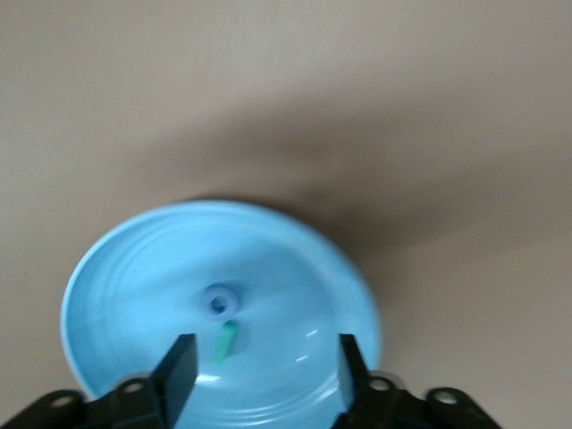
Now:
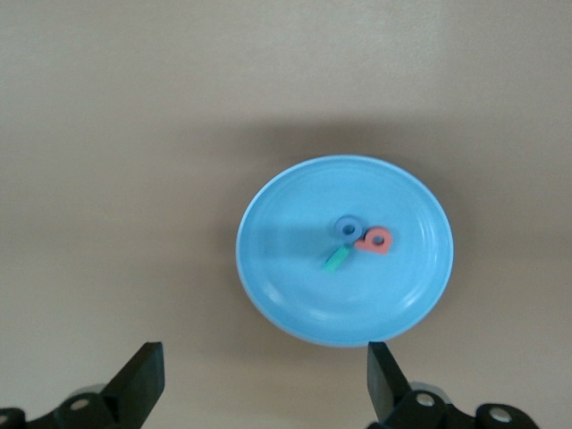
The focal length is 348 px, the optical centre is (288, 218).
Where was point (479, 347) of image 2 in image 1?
[470, 389]
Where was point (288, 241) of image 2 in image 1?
[154, 342]
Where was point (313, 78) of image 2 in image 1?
[76, 124]
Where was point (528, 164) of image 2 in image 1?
[424, 135]
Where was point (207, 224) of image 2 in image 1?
[51, 351]
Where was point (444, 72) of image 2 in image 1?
[246, 51]
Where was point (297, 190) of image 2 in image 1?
[129, 277]
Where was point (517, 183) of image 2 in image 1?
[422, 165]
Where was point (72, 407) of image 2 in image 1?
on the gripper
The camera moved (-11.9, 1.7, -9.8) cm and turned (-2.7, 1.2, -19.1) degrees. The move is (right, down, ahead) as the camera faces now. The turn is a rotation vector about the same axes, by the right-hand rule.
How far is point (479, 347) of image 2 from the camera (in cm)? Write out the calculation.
Same point in image 1: (470, 389)
Lens distortion: small
Corrected for the turn = (470, 389) rotated by (2.7, -1.2, 19.1) degrees = (396, 415)
Parallax in x = 396 - 479 = -83 px
Pixels from centre = 396 - 288 = 108 px
Depth = (focal length * move right - pixels from centre * move ahead) / parallax = (348 * (-11.9) - 108 * (-9.8)) / (-83) = (-4141.2 - (-1058.4)) / (-83) = -3082.8 / (-83) = 37.1 cm
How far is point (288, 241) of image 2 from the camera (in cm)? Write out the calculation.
Same point in image 1: (154, 342)
Lens distortion: small
Corrected for the turn = (154, 342) rotated by (2.7, -1.2, 19.1) degrees = (117, 274)
Parallax in x = 117 - 288 = -171 px
Pixels from centre = 117 - 288 = -171 px
Depth = (focal length * move right - pixels from centre * move ahead) / parallax = (348 * (-11.9) - (-171) * (-9.8)) / (-171) = (-4141.2 - 1675.8) / (-171) = -5817 / (-171) = 34.0 cm
